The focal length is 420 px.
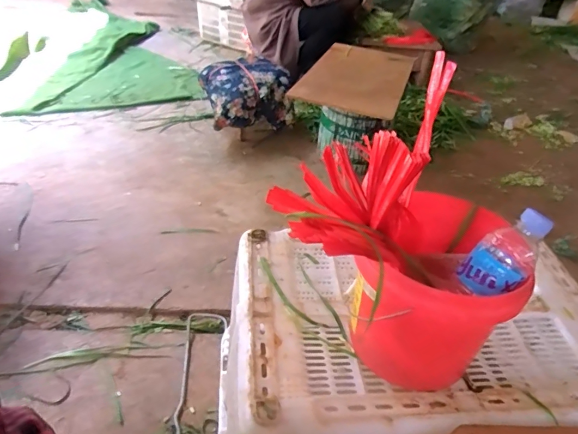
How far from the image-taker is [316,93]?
137.9 cm

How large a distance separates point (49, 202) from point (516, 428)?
1392 mm

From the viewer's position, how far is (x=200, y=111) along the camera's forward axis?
1955mm

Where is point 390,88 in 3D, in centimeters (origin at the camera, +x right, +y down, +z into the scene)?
(33.6, -42.6, 140.9)

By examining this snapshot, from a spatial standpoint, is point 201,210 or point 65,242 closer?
point 65,242

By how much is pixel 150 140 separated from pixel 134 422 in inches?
47.98

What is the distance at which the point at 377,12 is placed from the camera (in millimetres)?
2240

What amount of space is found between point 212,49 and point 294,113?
133.9cm

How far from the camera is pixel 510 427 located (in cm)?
52.4

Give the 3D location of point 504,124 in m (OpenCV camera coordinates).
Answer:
(1.023, -0.441, 2.029)

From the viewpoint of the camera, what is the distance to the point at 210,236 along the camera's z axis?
4.278 ft

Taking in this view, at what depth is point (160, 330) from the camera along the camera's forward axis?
1021mm

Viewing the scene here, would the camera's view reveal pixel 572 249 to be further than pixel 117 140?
No

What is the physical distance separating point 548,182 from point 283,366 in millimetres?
1535

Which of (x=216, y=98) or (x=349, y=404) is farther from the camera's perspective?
(x=216, y=98)

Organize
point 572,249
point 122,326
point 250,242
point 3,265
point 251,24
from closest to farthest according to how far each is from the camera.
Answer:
point 250,242 → point 122,326 → point 3,265 → point 572,249 → point 251,24

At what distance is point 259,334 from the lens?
0.606 metres

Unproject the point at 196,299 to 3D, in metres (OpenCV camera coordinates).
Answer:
(-0.243, 0.215, 1.105)

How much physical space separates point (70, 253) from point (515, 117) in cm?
206.8

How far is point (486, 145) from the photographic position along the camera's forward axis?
6.148 feet

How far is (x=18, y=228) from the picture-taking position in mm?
1260

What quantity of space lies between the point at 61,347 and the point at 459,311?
2.956 ft

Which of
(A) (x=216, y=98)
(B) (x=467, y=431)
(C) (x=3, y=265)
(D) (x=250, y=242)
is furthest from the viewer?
(A) (x=216, y=98)
